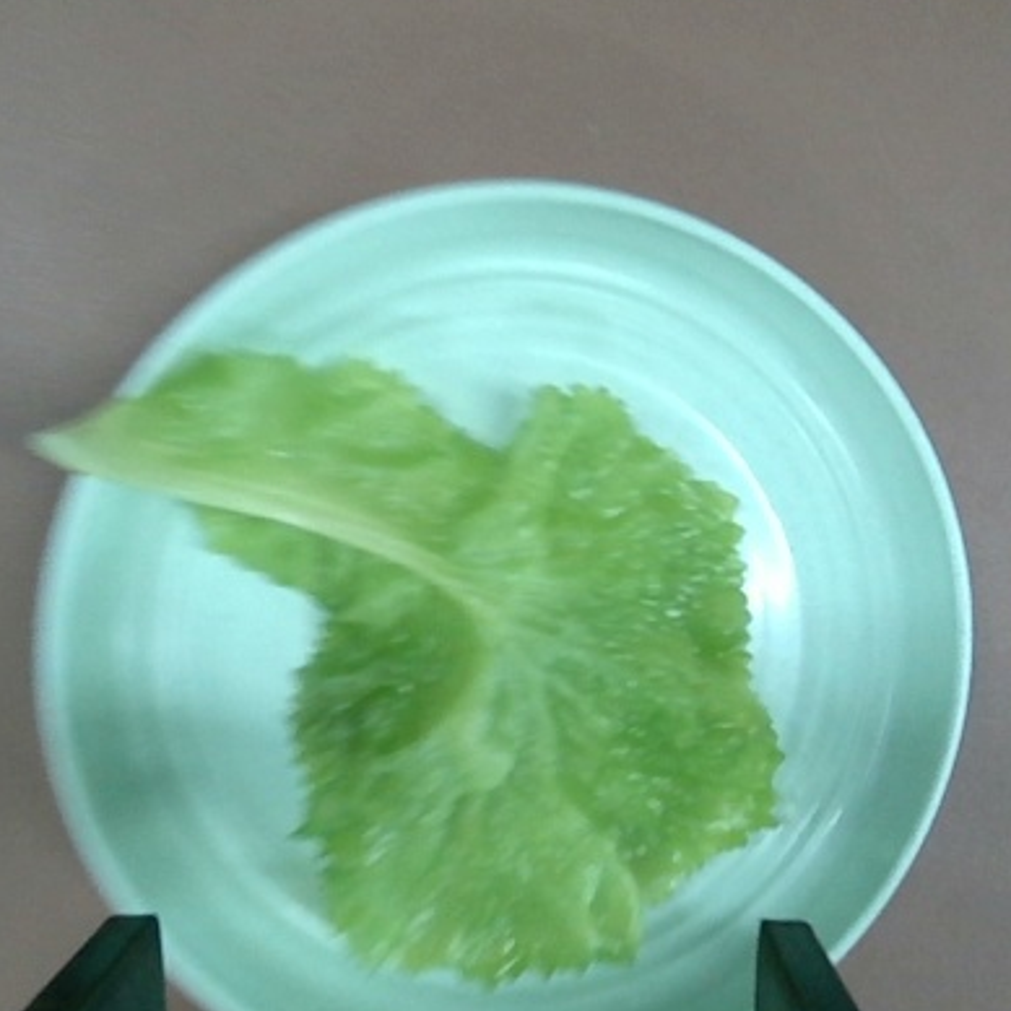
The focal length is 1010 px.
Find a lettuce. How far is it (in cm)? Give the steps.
Position in the image: (534, 734)
Endpoints: (318, 366), (652, 902)
Size in pixels = sqrt((652 - 318)**2 + (902 - 366)**2) = 632 px
Real size ~ 14.0 cm
Distance from the camera = focal length * real size / size in pixels = 1010 * 14.0 / 632 = 22.4 cm
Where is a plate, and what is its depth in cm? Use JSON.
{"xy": [495, 292], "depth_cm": 22.0}
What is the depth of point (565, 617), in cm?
21.9
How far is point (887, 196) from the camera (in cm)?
23.9
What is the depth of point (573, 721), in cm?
22.0
